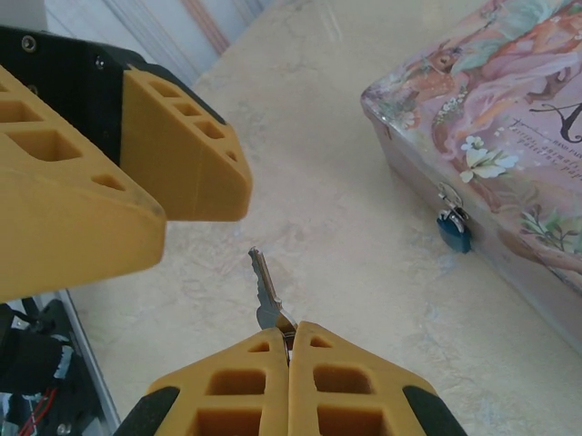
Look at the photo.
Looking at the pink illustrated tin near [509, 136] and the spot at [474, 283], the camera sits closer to the pink illustrated tin near [509, 136].
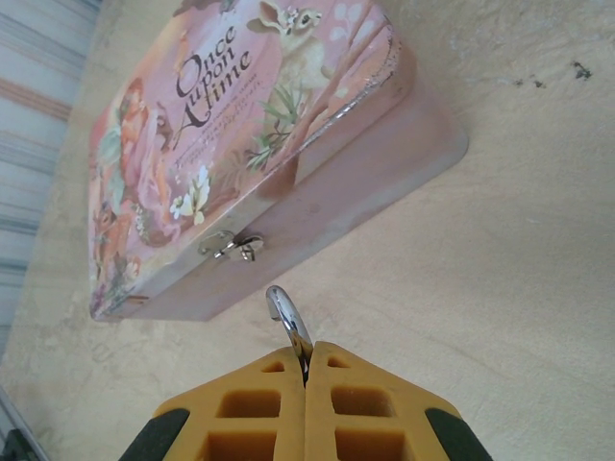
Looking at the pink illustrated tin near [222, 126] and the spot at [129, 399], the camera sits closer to the pink illustrated tin near [222, 126].
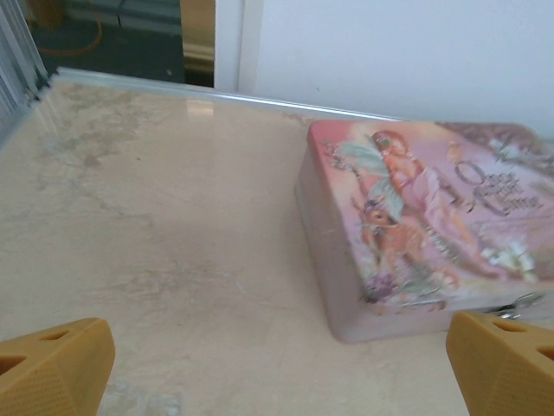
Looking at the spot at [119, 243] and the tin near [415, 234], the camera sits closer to the tin near [415, 234].
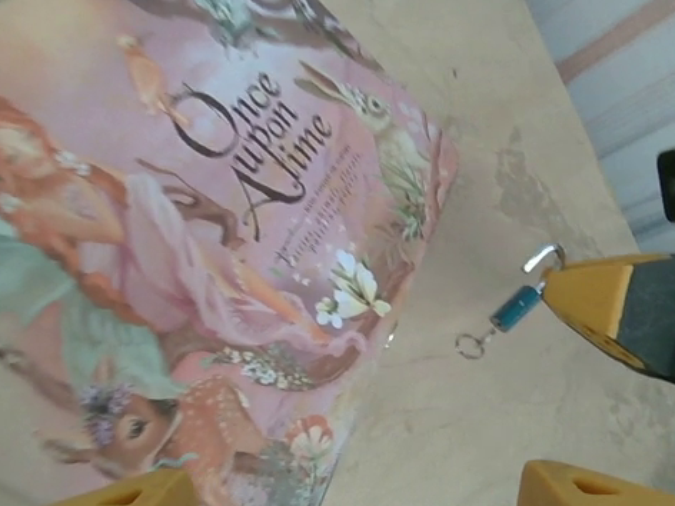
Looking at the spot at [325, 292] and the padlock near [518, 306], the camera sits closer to the spot at [325, 292].
